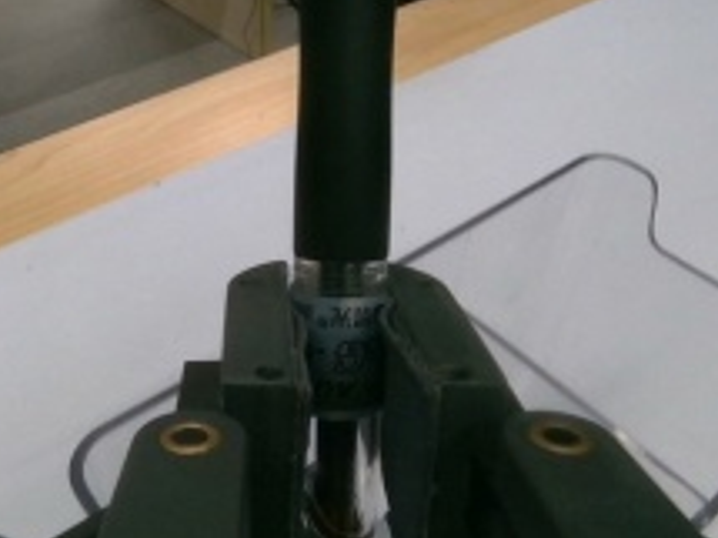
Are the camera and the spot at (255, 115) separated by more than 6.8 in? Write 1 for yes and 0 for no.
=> 1
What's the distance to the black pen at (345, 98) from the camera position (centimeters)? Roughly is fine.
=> around 9 cm
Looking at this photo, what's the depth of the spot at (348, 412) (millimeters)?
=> around 92 mm
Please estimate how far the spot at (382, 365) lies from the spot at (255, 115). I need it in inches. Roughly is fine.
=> around 13 in
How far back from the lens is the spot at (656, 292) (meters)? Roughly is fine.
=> around 0.17 m
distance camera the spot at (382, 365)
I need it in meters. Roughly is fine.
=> around 0.09 m
